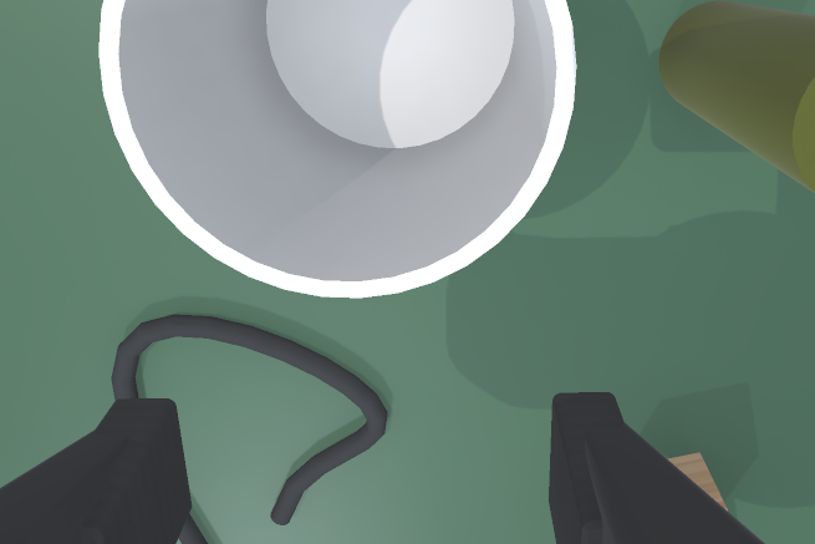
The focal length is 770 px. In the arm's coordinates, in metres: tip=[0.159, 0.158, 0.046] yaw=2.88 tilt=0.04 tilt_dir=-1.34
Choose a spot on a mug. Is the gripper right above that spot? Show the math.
Mug: pixel (337, 71)
Going straight down, the gripper lands at: (421, 160)
Error right in the picture ≈ -0.022 m
Error up in the picture ≈ 0.026 m
Picture right, in the arm's axes = (cos(yaw), sin(yaw)) = (cos(2.88), sin(2.88)) = (-0.966, 0.259)
Picture up, in the arm's axes = (-sin(yaw), cos(yaw)) = (-0.259, -0.966)
Move = error right × picture right + error up × picture up = -0.022 × (-0.966, 0.259) + 0.026 × (-0.259, -0.966) = (0.015, -0.031) m
Goal = tip + move = (0.159, 0.158) + (0.015, -0.031) = (0.174, 0.127) m
Length of the move = √(0.015² + (-0.031)²) = 0.034 m
Lined up (within 0.02 m)? 0.034 ≥ 0.02, so no
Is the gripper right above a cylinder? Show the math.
Cylinder: pixel (794, 93)
Going straight down, the gripper lands at: (421, 160)
Error right in the picture ≈ 0.068 m
Error up in the picture ≈ 0.033 m
Picture right, in the arm's axes = (cos(yaw), sin(yaw)) = (cos(2.88), sin(2.88)) = (-0.966, 0.259)
Picture up, in the arm's axes = (-sin(yaw), cos(yaw)) = (-0.259, -0.966)
Move = error right × picture right + error up × picture up = 0.068 × (-0.966, 0.259) + 0.033 × (-0.259, -0.966) = (-0.074, -0.014) m
Goal = tip + move = (0.159, 0.158) + (-0.074, -0.014) = (0.085, 0.144) m
Length of the move = √((-0.074)² + (-0.014)²) = 0.075 m
Lined up (within 0.02 m)? 0.075 ≥ 0.02, so no
